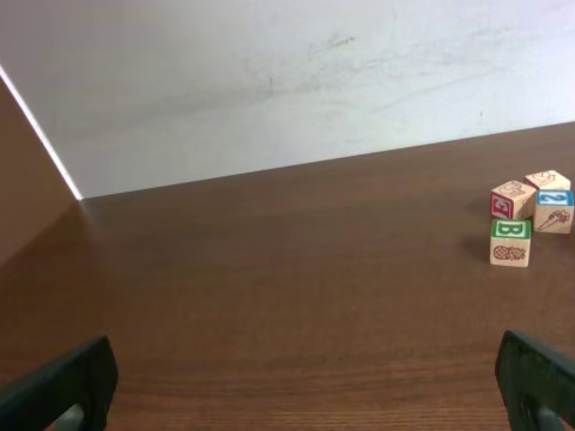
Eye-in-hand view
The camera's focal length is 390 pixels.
How far should the end effector advance along its axis to be level with the red line drawing at 506,253 in centimeters? Digits only.
Answer:
21.7
Where is the red line drawing at 506,253 left-right relative to the gripper fingers, and how far in centimeters? Digits only. Use signs: + is left.
Answer:
-17.1
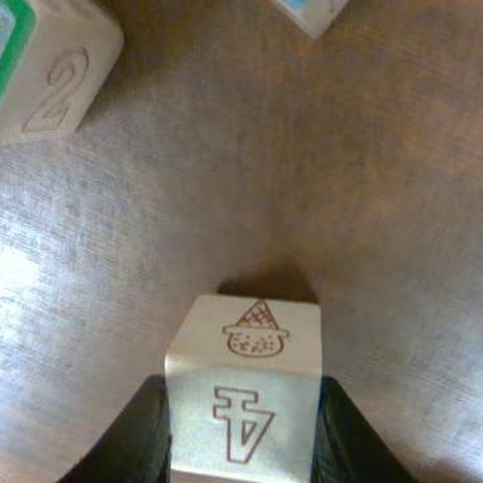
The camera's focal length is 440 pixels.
Where is the red line drawing at 258,336 left-right relative to the gripper fingers, and how far in centimeters? Digits only. Positive means left.
Answer:
-0.4
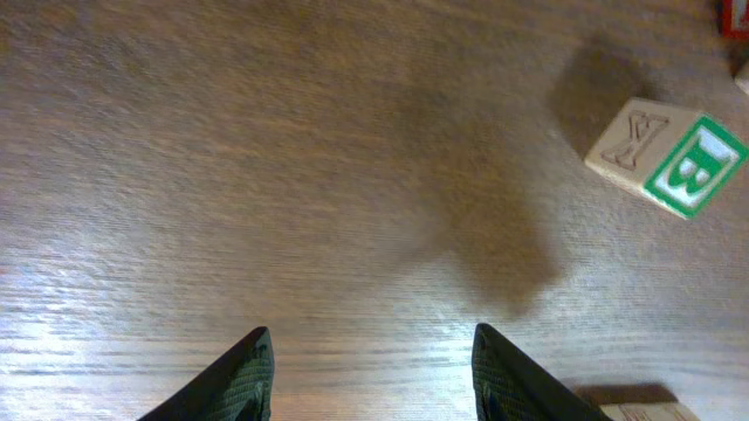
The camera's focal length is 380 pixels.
Where is the red-edged end block left-right relative to the gripper fingers, and how far in centimeters? Digits only. Use signs: + is left.
Answer:
-12.9
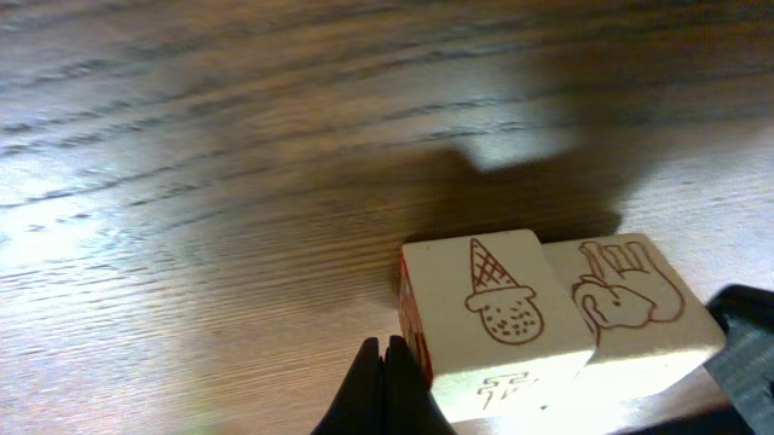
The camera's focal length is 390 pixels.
Where is the red line drawing at 501,297 left-right relative to the gripper fingers, and how far in centimeters? Digits only. Positive means left.
Answer:
-2.3
